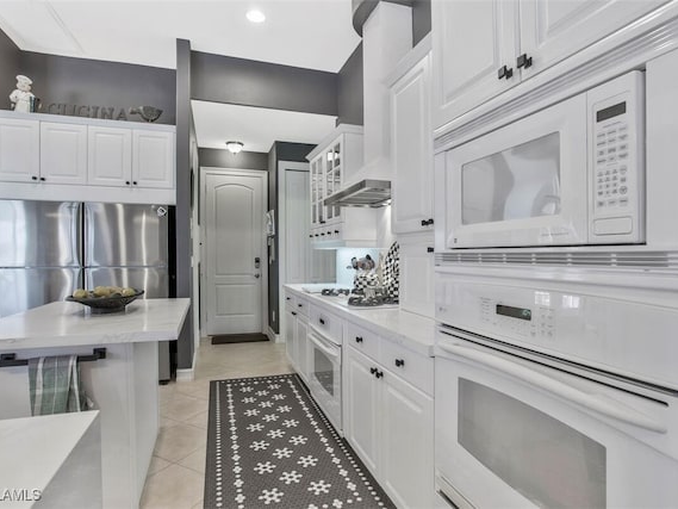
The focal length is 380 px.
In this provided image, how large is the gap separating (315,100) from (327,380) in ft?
9.33

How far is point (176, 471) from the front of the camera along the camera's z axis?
210 centimetres

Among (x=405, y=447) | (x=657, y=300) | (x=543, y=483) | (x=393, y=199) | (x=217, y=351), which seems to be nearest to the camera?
(x=657, y=300)

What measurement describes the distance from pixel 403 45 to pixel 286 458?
2.76 m

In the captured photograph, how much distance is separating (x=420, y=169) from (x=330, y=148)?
163cm

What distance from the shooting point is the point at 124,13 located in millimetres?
2967

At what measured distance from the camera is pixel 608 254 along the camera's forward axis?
2.38ft

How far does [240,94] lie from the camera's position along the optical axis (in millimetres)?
3747

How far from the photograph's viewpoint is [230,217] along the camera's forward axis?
222 inches

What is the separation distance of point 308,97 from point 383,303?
2535 millimetres

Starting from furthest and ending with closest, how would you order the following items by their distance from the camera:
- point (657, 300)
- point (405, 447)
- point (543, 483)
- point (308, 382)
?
1. point (308, 382)
2. point (405, 447)
3. point (543, 483)
4. point (657, 300)

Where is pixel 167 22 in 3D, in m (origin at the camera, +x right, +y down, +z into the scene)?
(-1.40, -1.90, 3.08)

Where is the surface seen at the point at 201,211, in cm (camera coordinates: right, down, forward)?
(-200, -63, 551)

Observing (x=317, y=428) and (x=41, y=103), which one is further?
(x=41, y=103)

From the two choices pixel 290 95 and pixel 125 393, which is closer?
pixel 125 393

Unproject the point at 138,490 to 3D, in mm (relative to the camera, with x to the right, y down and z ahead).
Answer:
(-892, 1051, 1683)

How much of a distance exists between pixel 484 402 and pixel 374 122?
2.06m

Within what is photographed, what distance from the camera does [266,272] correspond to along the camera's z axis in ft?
18.7

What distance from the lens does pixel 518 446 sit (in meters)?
0.96

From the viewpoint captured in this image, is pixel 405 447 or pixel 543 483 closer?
pixel 543 483

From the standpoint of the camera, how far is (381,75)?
2.54 m

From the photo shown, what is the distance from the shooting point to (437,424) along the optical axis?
1280 mm

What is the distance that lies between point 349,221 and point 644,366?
2.53 m
